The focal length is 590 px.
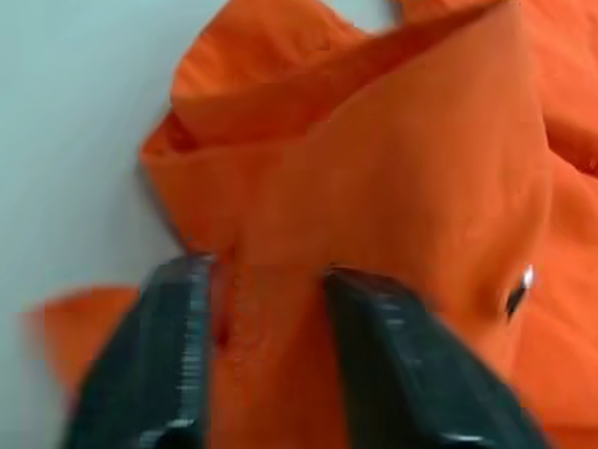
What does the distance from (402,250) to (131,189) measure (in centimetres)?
7.7

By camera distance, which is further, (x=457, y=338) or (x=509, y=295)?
(x=509, y=295)

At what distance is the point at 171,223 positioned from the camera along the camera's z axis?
0.491 ft

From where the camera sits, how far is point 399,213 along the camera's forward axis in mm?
104

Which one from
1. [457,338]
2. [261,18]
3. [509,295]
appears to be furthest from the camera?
[261,18]

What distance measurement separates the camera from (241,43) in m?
0.160

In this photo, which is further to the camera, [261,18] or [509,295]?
[261,18]

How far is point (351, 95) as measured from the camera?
0.110 meters

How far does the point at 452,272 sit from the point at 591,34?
0.165 meters

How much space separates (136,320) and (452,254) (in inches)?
2.24

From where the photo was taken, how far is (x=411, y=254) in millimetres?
103

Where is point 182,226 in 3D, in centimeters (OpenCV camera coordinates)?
(-2.7, 0.0, 13.2)

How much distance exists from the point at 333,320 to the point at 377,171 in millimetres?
27

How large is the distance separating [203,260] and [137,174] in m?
0.062

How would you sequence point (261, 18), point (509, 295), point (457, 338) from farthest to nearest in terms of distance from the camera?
point (261, 18) → point (509, 295) → point (457, 338)

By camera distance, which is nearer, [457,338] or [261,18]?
[457,338]

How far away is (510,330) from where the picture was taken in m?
0.116

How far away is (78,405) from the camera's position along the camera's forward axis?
6.0 cm

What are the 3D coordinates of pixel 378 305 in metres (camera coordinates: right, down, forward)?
(0.011, 0.011, 0.081)

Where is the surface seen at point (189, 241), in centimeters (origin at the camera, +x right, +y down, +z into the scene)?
(-2.5, 0.4, 13.0)

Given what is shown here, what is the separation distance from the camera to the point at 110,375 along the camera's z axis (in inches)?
2.48

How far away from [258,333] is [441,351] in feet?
0.140

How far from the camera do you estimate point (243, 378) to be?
0.346ft
